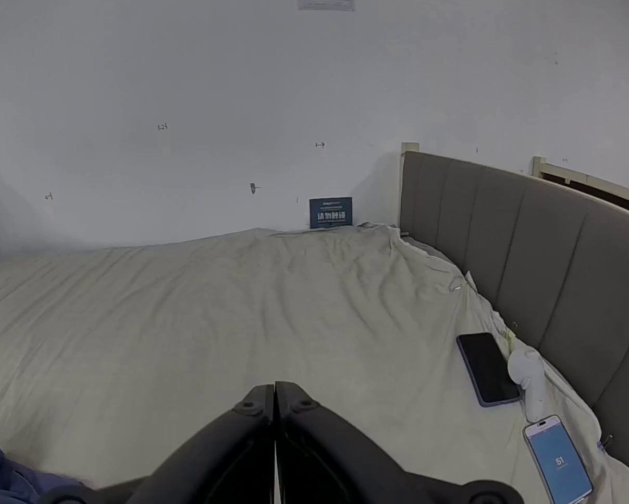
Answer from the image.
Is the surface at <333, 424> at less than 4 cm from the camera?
no
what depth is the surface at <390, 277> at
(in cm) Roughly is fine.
75 cm
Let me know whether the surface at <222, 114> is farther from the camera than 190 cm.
no
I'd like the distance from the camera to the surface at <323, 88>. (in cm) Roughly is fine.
104 cm
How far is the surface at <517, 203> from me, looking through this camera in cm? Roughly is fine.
51 cm
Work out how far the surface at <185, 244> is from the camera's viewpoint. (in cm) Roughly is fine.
106 cm
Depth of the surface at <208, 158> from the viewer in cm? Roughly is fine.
107 cm
